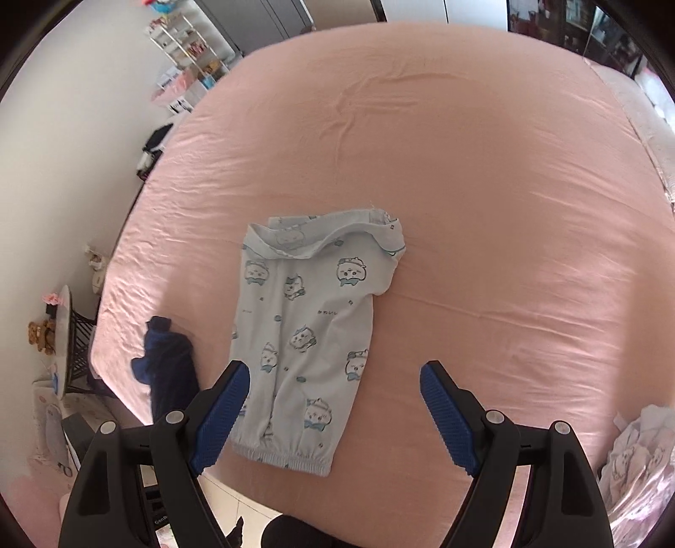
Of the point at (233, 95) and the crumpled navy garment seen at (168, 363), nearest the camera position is the crumpled navy garment seen at (168, 363).
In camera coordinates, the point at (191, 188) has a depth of 21 inches.
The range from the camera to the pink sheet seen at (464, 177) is 12 inches.
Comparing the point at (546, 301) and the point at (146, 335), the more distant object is the point at (146, 335).
